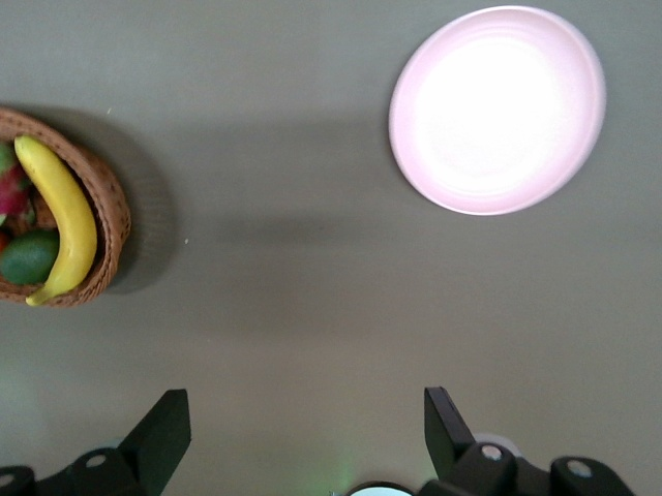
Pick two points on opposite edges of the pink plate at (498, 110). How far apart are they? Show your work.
Physical size ~ 20.4 cm
Opposite edges: (389, 111), (604, 111)
Size in the image = 604 - 389 = 215 px
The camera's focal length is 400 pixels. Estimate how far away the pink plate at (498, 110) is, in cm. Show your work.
Distance from the camera = focal length * physical size / size in the image = 400 * 20.4 / 215 = 38.0 cm
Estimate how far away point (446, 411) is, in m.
0.126
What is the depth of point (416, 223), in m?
0.470
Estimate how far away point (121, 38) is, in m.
0.439
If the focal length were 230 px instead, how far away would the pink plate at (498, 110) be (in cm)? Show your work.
Distance from the camera = focal length * physical size / size in the image = 230 * 20.4 / 215 = 21.8 cm
